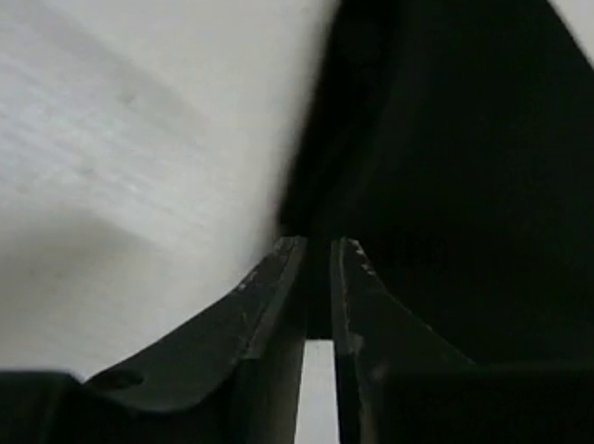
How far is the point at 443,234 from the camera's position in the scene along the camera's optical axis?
24.9 cm

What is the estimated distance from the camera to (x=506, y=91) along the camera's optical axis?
0.274 m

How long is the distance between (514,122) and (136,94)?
17.6 cm

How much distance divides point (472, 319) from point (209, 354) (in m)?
0.198

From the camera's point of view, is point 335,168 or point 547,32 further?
point 547,32

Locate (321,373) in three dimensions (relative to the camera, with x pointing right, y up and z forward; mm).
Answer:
(8, -49, 222)

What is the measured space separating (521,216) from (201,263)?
0.535 ft

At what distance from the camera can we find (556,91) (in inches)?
11.97

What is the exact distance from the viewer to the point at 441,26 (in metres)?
0.237

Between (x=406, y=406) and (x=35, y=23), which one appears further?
(x=35, y=23)

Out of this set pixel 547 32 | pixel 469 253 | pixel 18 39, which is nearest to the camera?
pixel 18 39

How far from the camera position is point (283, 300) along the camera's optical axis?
11.0cm

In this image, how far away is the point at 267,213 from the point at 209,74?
0.044 m

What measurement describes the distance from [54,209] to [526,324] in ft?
0.721

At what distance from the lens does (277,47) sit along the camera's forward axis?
0.193 metres

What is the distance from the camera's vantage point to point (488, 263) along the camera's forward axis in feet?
0.896

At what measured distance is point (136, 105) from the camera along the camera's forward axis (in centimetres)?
16.3

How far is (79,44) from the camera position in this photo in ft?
0.497

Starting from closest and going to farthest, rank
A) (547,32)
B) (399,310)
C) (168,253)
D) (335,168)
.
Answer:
(399,310), (168,253), (335,168), (547,32)

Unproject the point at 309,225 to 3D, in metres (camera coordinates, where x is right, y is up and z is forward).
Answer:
(0.004, -0.001, 0.204)

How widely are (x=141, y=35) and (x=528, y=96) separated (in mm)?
187

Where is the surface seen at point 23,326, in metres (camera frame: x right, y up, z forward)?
(-0.058, -0.022, 0.150)

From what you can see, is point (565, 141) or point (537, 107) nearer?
point (537, 107)
